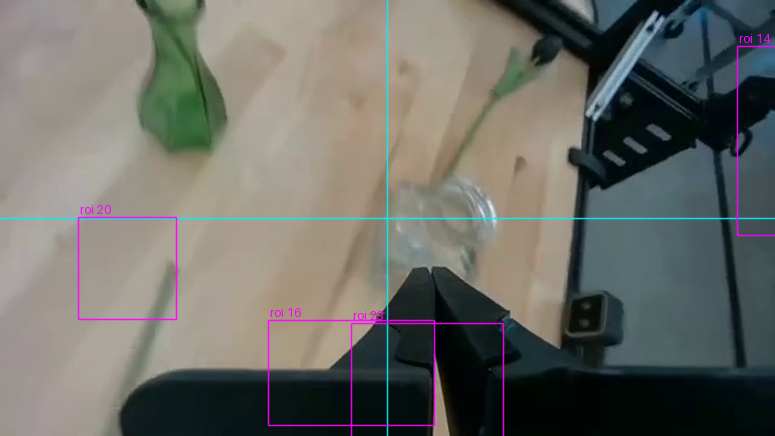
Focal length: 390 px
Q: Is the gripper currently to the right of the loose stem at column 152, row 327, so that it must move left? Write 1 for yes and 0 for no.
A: 1
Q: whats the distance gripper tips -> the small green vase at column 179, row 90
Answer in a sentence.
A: The straight-line distance between the gripper tips and the small green vase at column 179, row 90 is 0.252 metres.
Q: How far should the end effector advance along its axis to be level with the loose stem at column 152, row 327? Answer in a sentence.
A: Depth-wise, along the approach, the loose stem at column 152, row 327 lies in front of the fingers by 0.131 metres.
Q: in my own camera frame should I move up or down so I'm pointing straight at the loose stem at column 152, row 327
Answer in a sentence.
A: Per the wrist feed, pointing the jaws at the loose stem at column 152, row 327 needs a move down.
